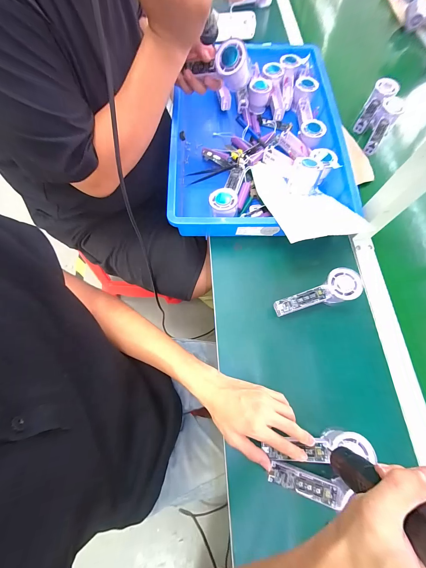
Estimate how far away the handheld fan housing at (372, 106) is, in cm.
62.6
